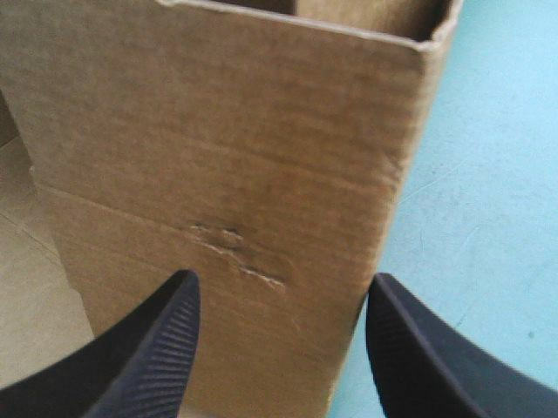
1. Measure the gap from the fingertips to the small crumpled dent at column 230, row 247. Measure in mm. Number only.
21
